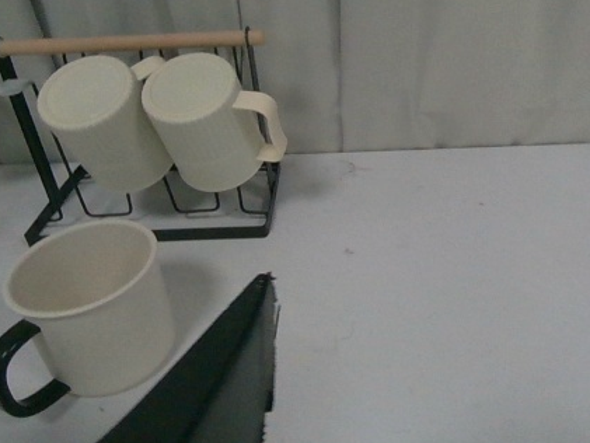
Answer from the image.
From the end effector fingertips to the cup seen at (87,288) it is 39.5 centimetres.
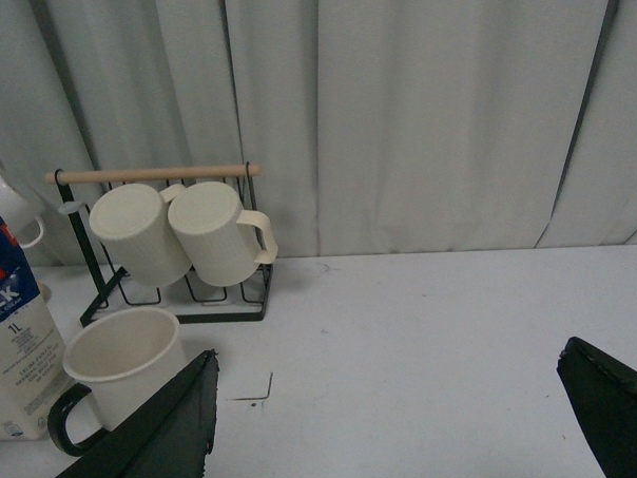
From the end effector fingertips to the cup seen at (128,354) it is 39.4 centimetres.
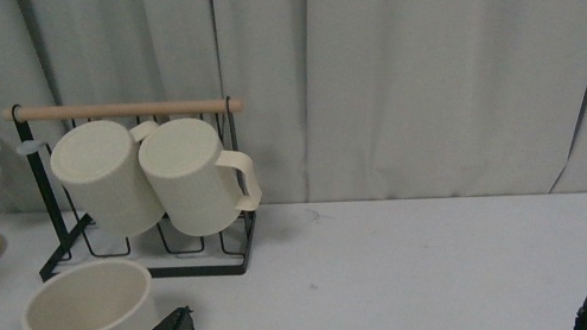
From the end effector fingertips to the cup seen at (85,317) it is 39.2 centimetres.
